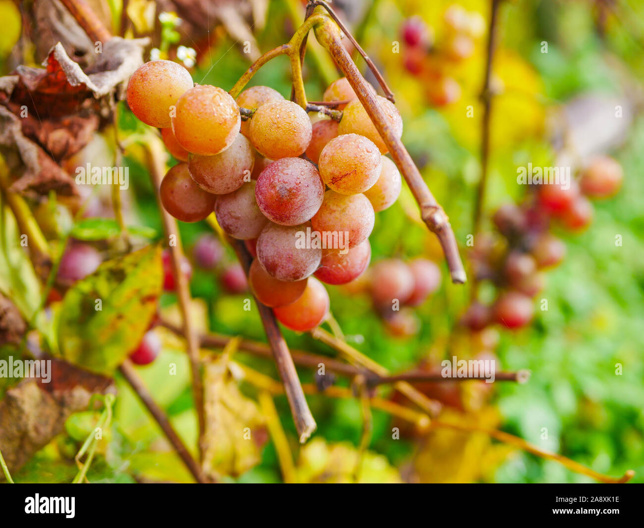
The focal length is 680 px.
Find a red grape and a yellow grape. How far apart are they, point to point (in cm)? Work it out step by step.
Red grape: at (289, 191), depth: about 15.9 cm
Yellow grape: at (206, 120), depth: about 15.4 cm
Gap in the image plane: about 2.4 cm
Depth gap = 15.9 - 15.4 = 0.5 cm
Total distance = sqrt(gap in the image plane^2 + depth gap^2) = sqrt(2.4^2 + 0.5^2) = 2.5 cm
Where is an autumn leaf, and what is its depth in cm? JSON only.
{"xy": [230, 424], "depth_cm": 23.5}
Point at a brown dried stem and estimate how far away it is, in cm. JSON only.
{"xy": [180, 279], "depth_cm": 23.4}
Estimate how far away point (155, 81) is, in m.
0.164
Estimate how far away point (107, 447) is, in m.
0.220
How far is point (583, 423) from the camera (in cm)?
35.1
